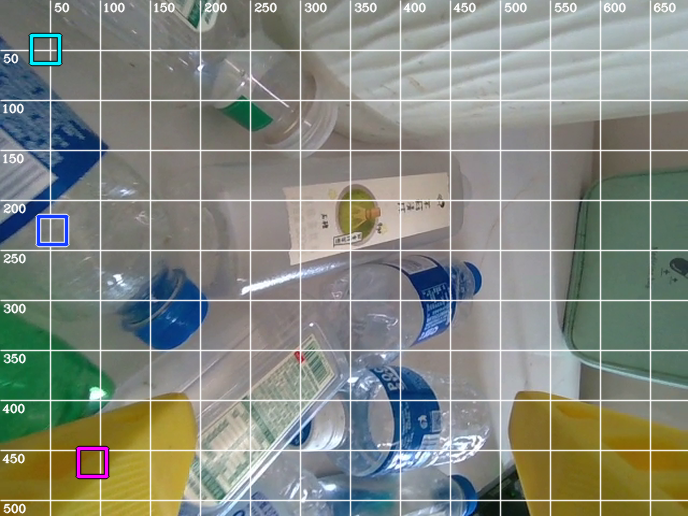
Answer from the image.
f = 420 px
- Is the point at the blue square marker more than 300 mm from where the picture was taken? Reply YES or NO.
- NO
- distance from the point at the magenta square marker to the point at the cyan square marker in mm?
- 168 mm
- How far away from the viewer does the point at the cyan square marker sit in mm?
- 163 mm
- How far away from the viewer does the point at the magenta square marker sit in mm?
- 64 mm
